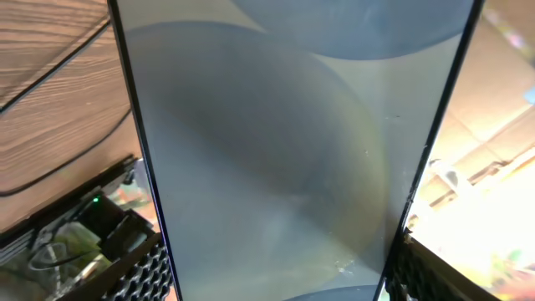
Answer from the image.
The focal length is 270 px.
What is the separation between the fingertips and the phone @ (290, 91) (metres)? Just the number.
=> 0.057
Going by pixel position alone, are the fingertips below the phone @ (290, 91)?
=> yes
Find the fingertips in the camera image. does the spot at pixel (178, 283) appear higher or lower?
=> lower
